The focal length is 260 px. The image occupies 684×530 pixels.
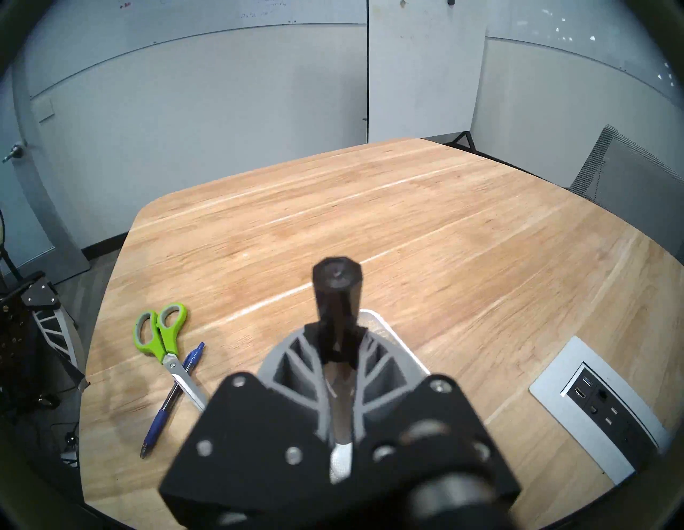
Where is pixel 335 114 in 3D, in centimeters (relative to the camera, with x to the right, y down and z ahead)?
(-2.4, -110.7, 193.8)

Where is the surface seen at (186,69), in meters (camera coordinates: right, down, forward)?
(-0.910, -1.125, 1.341)

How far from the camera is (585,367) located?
25.2 cm

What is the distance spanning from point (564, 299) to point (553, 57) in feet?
8.014

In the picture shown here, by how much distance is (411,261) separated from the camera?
410 millimetres

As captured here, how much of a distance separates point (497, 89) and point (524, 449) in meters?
2.851

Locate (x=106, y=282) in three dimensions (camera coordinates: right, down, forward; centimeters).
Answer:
(-146.4, 15.6, 143.3)

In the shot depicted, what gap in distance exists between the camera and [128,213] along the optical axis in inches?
63.97

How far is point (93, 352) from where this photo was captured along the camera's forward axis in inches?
11.57

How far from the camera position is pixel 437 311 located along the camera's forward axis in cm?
33.6

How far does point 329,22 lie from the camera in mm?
1538

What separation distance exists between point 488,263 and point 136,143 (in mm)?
1964

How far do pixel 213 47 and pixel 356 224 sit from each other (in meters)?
1.662

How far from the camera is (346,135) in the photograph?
2077 mm

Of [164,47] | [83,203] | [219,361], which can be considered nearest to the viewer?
[219,361]

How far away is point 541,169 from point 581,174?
5.737 ft

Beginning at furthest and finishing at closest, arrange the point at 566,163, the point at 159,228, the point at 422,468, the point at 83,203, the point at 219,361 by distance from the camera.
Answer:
1. the point at 566,163
2. the point at 83,203
3. the point at 159,228
4. the point at 219,361
5. the point at 422,468

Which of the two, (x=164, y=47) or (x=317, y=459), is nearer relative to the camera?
(x=317, y=459)

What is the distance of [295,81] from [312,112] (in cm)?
24.6

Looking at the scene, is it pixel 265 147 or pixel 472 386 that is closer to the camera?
pixel 472 386

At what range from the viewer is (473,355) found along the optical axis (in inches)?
11.18

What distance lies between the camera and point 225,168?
179.5 cm

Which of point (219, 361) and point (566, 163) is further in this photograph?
point (566, 163)
